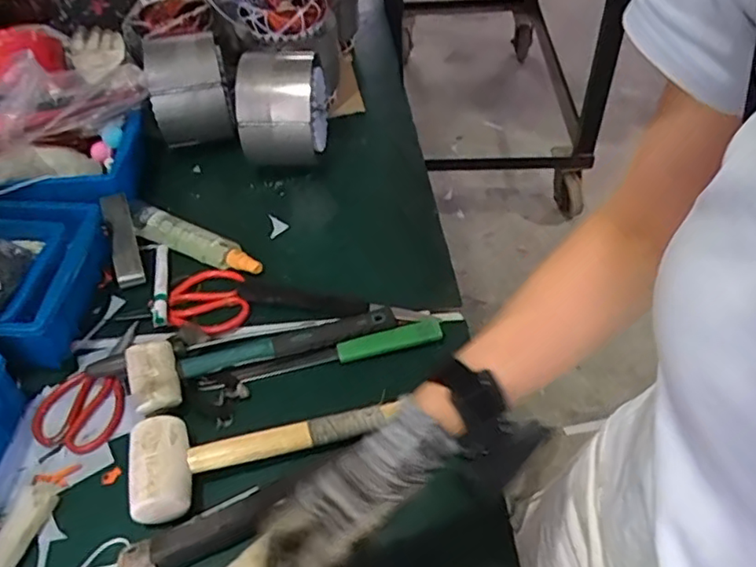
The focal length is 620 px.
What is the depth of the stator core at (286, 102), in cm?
89.1
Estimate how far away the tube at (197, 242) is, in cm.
79.5
